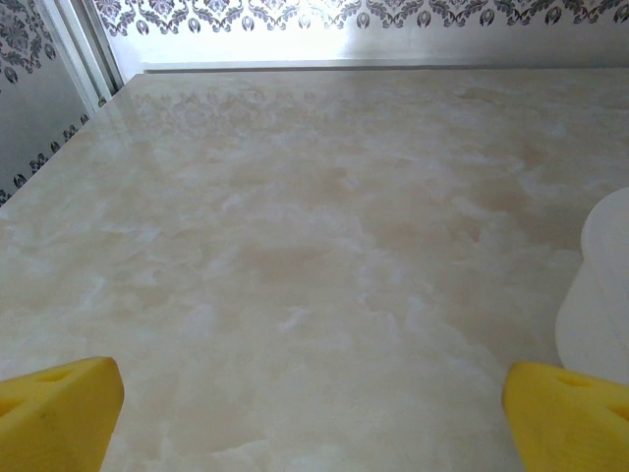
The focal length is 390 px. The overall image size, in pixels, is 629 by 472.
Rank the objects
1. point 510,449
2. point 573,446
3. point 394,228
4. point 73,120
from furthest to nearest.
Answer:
point 73,120
point 394,228
point 510,449
point 573,446

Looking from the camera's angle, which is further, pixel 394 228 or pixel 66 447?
pixel 394 228

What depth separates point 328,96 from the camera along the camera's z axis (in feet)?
1.200

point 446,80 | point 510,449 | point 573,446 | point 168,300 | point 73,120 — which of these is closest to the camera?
point 573,446

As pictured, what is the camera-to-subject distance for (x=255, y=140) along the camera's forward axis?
32.0 cm

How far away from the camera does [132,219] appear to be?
25.9cm

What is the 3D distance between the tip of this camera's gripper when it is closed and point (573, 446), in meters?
0.054

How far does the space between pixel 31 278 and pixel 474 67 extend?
42.8 centimetres

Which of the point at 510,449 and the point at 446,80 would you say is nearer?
the point at 510,449

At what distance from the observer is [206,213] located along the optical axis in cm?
25.8

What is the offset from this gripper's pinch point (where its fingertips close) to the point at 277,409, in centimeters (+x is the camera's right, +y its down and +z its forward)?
(-1.4, 3.8, 7.1)

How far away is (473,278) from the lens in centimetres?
20.6

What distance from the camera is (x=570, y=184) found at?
25.5 centimetres

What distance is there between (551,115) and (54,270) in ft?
1.262

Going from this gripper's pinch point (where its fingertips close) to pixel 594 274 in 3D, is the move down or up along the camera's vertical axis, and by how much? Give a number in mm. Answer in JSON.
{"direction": "up", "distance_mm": 22}

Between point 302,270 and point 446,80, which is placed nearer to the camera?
point 302,270

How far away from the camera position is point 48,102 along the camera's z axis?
397 mm

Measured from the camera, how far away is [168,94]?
1.290ft

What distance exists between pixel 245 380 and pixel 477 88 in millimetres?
330

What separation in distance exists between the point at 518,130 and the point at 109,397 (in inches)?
12.88

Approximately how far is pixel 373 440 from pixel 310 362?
0.043 metres

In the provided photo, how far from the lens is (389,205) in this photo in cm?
25.2

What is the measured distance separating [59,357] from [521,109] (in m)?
0.374

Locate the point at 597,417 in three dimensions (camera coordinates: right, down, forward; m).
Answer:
(0.050, 0.031, 0.066)

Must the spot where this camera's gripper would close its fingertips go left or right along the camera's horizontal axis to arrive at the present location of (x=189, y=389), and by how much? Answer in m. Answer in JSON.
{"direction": "left", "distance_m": 0.054}

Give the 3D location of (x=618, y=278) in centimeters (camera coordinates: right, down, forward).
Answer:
(10.2, 1.3, 12.5)

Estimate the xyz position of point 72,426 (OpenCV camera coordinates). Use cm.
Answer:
(-4.8, 3.8, 7.8)
